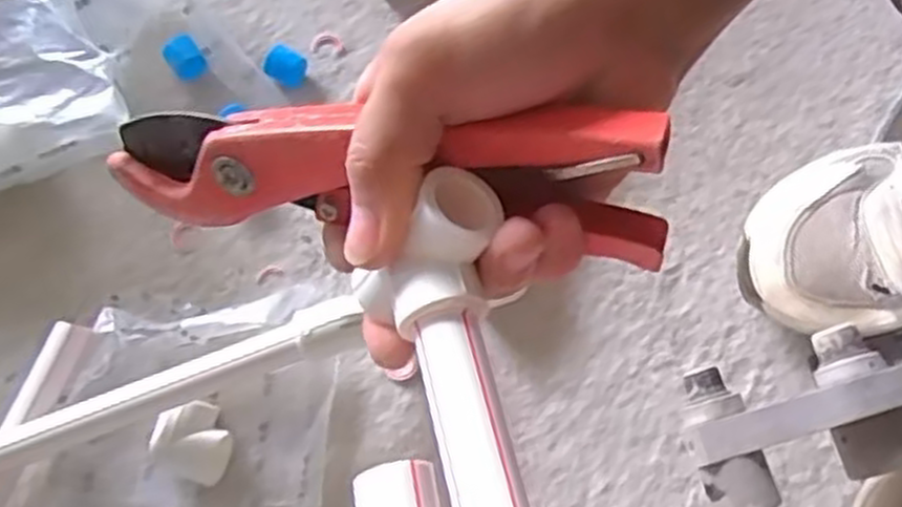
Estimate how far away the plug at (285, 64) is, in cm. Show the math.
Opposite edges: (261, 66), (309, 66)
Real span ≈ 3.2 cm
Span in the image = 309 − 261 = 48 px
Focal length ≈ 830 px
Distance from the camera = focal length × real span ÷ span in the image = 830 × 3.2 ÷ 48 = 55.3 cm
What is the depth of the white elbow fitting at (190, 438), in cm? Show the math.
Opposite edges: (197, 400), (197, 486)
Real span ≈ 4.9 cm
Span in the image = 486 − 400 = 86 px
Distance from the camera = focal length × real span ÷ span in the image = 830 × 4.9 ÷ 86 = 47.3 cm
